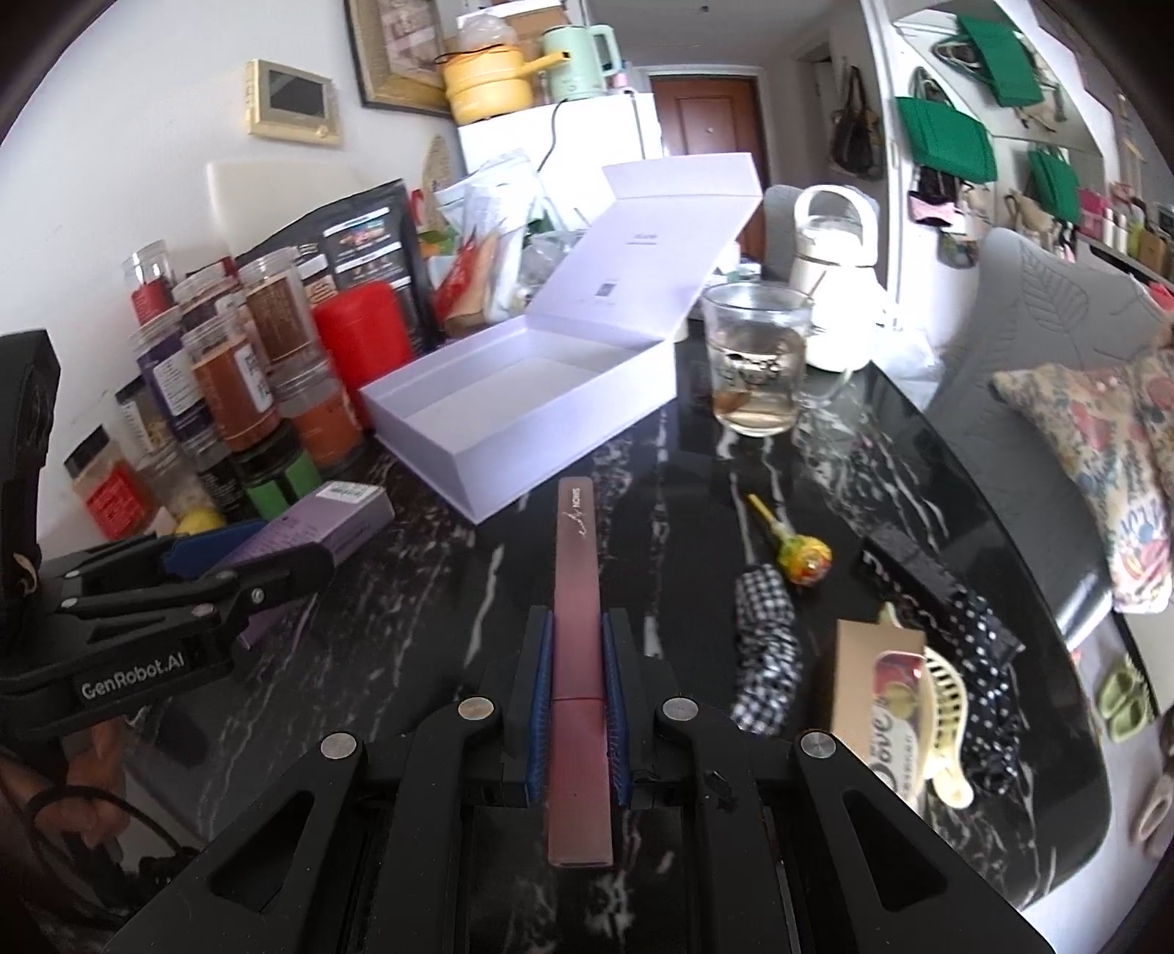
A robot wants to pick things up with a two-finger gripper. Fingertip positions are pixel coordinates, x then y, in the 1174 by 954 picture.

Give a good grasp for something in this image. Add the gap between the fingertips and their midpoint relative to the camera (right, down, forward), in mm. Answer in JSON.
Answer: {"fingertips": [[756, 550], [798, 530]], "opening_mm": 34, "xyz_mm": [120, 23, 249]}

